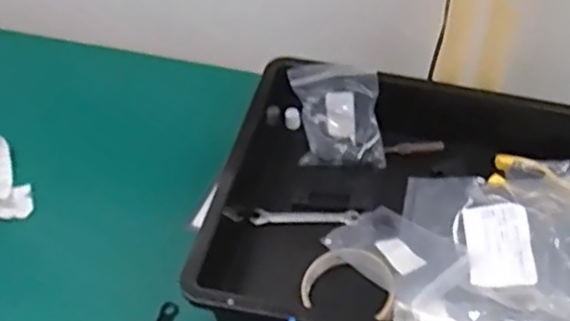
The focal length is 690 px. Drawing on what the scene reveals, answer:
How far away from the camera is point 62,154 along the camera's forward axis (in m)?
0.797

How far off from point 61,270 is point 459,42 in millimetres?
479

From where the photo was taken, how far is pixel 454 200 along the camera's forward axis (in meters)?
0.666

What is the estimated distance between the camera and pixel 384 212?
0.685 metres

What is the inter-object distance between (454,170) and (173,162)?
1.065 ft

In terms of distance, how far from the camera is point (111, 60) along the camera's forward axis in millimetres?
827

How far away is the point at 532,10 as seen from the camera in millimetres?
762

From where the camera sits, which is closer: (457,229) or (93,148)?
(457,229)

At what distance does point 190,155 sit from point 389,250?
11.40 inches

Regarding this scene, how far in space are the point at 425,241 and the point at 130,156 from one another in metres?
0.355

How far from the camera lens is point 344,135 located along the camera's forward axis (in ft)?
2.394

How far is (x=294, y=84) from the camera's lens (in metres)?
0.721

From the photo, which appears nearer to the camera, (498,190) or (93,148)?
(498,190)

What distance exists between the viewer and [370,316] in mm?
610

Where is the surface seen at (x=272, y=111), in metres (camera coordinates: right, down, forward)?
(-0.012, -0.054, 0.761)

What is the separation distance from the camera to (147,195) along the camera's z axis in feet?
2.643

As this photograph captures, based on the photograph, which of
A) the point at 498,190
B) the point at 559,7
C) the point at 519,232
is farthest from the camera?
the point at 559,7

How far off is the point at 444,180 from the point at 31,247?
43.4 centimetres

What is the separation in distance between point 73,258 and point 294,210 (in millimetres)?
247

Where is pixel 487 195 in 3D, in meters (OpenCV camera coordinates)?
(0.200, 0.035, 0.659)

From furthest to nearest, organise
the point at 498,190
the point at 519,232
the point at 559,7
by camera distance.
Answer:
the point at 559,7
the point at 498,190
the point at 519,232

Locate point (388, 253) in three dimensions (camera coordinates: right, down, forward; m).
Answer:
(0.098, 0.088, 0.643)

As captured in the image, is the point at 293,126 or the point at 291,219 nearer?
the point at 291,219
